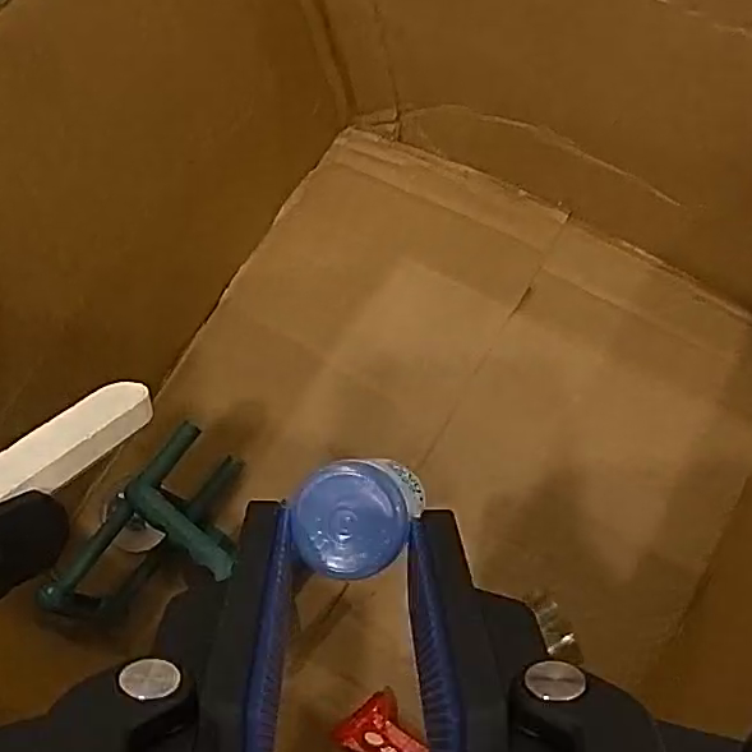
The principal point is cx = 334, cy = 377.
(1) What is the position of the red candy wrapper expressed in the camera frame? Axes: x forward, y left, z up. Answer in millimetres.
Solution: [285, -16, -158]
(2) Measured from the camera, what are the coordinates of the small blue bottle along x forward, y left, z up? Please use millimetres.
Solution: [123, -3, -28]
